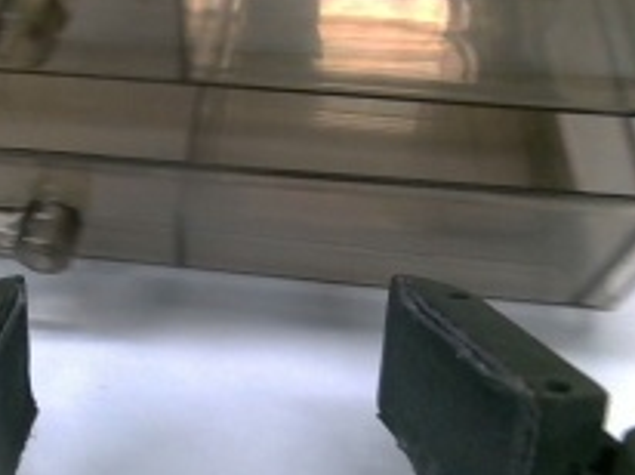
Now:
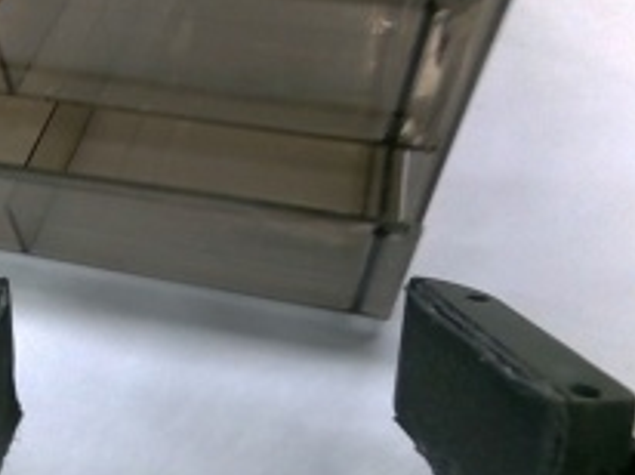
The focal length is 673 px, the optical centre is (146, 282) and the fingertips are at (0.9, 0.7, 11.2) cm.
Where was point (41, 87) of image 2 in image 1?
[215, 71]
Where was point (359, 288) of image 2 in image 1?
[591, 278]
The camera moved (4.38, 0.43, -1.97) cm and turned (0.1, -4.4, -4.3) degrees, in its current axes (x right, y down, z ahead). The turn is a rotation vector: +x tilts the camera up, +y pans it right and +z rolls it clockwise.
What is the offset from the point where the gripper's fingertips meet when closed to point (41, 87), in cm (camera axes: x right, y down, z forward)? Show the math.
Same point in image 1: (215, 71)
Lens distortion: small
With the camera's turn undone = (215, 71) rotated by (-0.1, 4.4, 4.3) degrees = (283, 78)
Disparity in x = 283 − 41 = 242 px
Pixels from centre = 283 − 146 = 137 px
Depth = (focal length × move right − pixels from centre × move ahead) ÷ disparity = (673 × 4.38 − 137 × (-1.97)) ÷ 242 = (2947.74 − (-269.89)) ÷ 242 = 3217.63 ÷ 242 = 13.3 cm
Right of the camera = (x − centre x) × depth ÷ focal length = (41 − 146) × 13.3 ÷ 673 = -2.1 cm
Down from the camera = (y − centre y) × depth ÷ focal length = (87 − 282) × 13.3 ÷ 673 = -3.9 cm
From the fingertips = (right, down, depth) − fingertips = (-2.1, -3.9, 13.3) − (0.9, 0.7, 11.2) = (-3.0, -4.6, 2.1) cm
Is that point where the fingertips would close? no
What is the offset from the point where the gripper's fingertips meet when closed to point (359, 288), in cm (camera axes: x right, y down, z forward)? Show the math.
Same point in image 1: (591, 278)
Lens distortion: small
With the camera's turn undone = (591, 278) rotated by (-0.1, 4.4, 4.3) degrees = (668, 316)
Disparity in x = 668 − 359 = 309 px
Pixels from centre = 668 − 146 = 522 px
Depth = (focal length × move right − pixels from centre × move ahead) ÷ disparity = (673 × 4.38 − 522 × (-1.97)) ÷ 309 = (2947.74 − (-1028.34)) ÷ 309 = 3976.08 ÷ 309 = 12.9 cm
Right of the camera = (x − centre x) × depth ÷ focal length = (359 − 146) × 12.9 ÷ 673 = 4.1 cm
Down from the camera = (y − centre y) × depth ÷ focal length = (288 − 282) × 12.9 ÷ 673 = 0.1 cm
From the fingertips = (right, down, depth) − fingertips = (4.1, 0.1, 12.9) − (0.9, 0.7, 11.2) = (3.2, -0.6, 1.7) cm
Is that point where the fingertips would close? no
